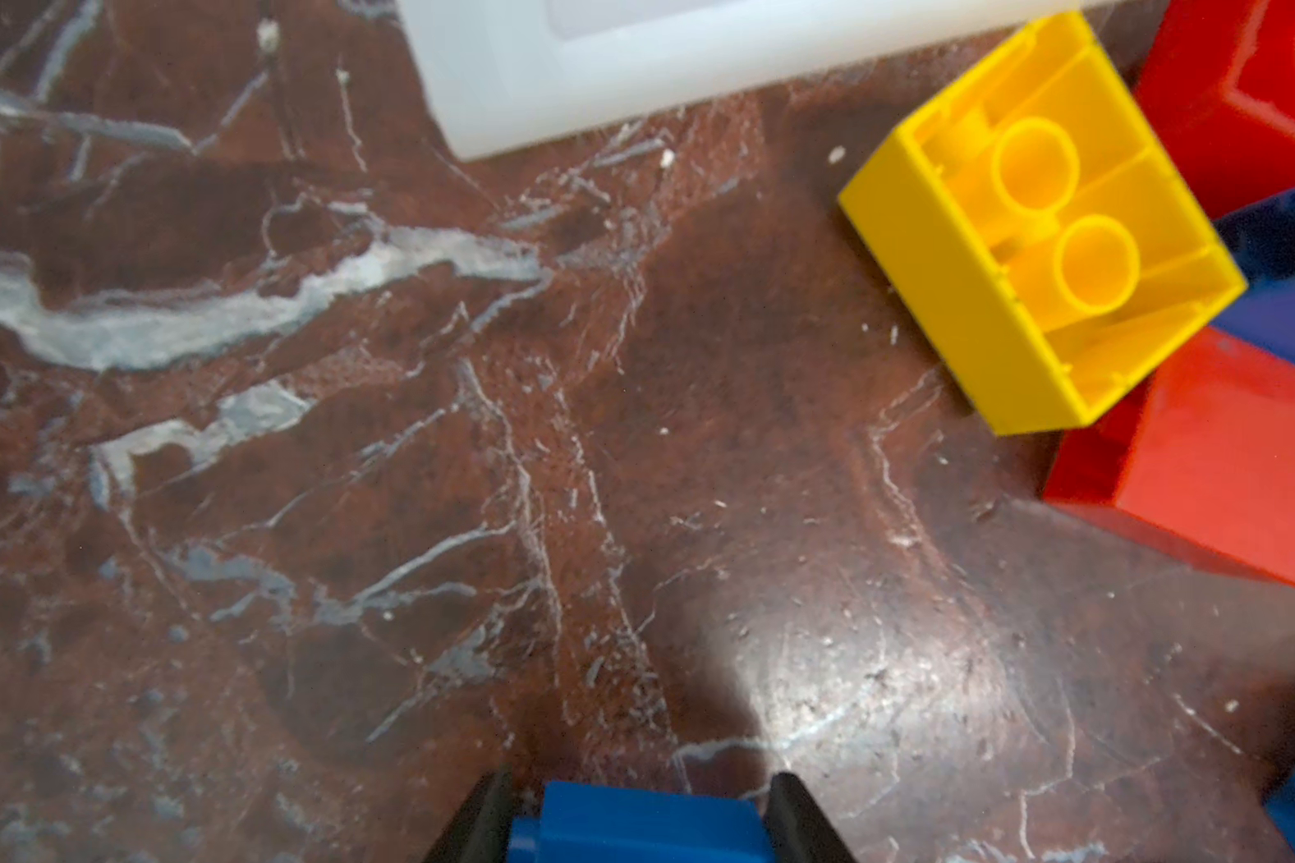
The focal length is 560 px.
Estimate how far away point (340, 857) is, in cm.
9.7
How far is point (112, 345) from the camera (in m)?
0.09
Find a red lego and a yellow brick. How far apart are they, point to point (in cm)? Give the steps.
Red lego: at (1210, 470), depth ≈ 9.0 cm
Yellow brick: at (1040, 237), depth ≈ 8.3 cm
Difference across the image ≈ 4.6 cm
Depth difference = 9.0 − 8.3 = 0.7 cm
Distance = √(difference across the image² + depth difference²) = √(4.6² + 0.7²) = 4.7 cm
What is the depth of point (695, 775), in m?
0.10
